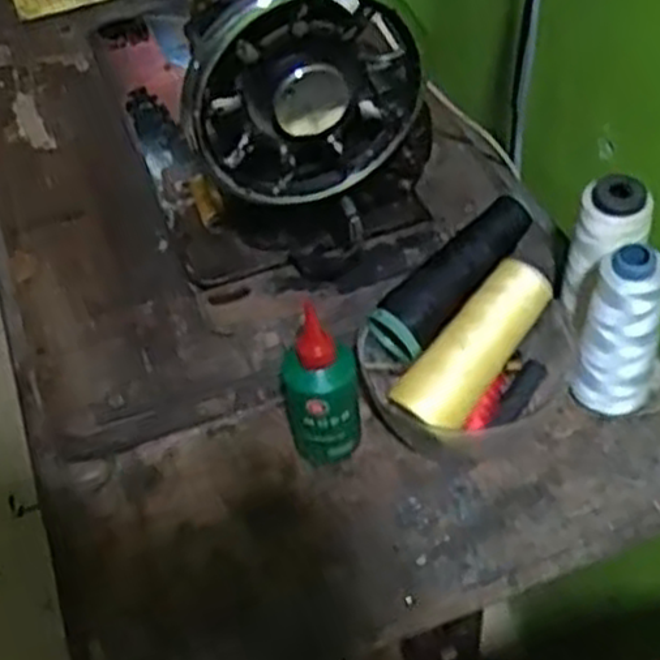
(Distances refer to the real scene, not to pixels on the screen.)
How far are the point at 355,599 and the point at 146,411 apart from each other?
0.573 feet

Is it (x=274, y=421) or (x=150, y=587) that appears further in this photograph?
(x=274, y=421)

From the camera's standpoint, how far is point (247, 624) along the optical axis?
1.674 feet

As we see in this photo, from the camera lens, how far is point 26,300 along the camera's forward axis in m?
0.648

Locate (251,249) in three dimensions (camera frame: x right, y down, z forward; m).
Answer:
(-0.053, -0.054, 0.649)

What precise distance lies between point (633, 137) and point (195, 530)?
37.9cm

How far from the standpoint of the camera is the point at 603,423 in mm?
579

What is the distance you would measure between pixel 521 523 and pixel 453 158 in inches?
11.29

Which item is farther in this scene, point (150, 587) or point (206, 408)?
point (206, 408)

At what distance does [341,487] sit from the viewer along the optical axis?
1.846ft

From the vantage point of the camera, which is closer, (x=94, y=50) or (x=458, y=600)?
(x=458, y=600)

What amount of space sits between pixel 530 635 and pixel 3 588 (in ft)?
2.444

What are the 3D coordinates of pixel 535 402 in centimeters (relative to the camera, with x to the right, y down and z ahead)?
(12.0, 4.3, 56.4)

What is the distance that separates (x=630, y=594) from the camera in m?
0.932

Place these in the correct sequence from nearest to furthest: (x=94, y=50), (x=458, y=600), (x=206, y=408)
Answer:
(x=458, y=600) → (x=206, y=408) → (x=94, y=50)

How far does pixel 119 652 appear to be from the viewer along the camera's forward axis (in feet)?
1.641

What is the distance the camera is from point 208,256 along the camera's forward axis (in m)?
0.663

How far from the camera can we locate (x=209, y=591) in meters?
0.524

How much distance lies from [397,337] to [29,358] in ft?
0.807

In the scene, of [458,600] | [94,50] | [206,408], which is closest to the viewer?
[458,600]

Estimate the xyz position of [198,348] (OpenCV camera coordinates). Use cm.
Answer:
(-8.5, 1.2, 62.2)

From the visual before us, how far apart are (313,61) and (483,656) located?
0.710 m

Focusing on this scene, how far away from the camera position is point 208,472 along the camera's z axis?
57.8 cm
